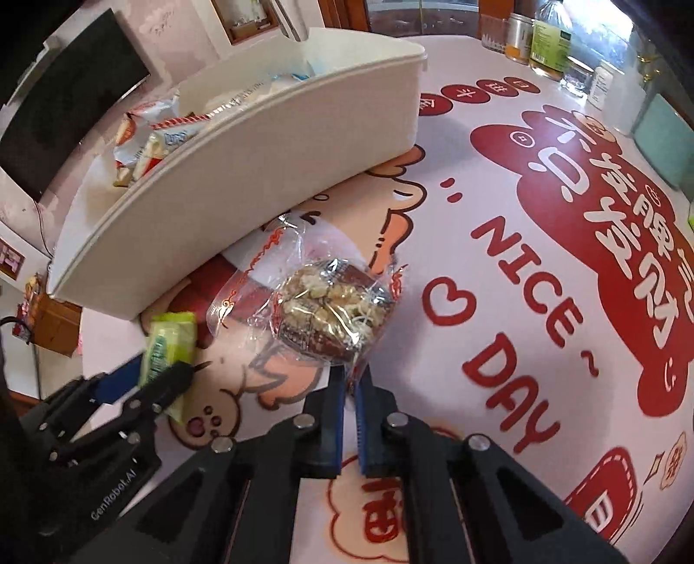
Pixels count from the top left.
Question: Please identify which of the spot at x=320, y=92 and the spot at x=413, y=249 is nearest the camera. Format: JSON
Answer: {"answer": "spot at x=320, y=92"}

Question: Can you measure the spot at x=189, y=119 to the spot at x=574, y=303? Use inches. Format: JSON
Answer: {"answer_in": 11.4}

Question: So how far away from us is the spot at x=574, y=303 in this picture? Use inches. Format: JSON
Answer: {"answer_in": 4.7}

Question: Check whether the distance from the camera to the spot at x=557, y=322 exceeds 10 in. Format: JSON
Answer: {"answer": false}

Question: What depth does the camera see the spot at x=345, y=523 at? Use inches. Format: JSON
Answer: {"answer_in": 4.0}

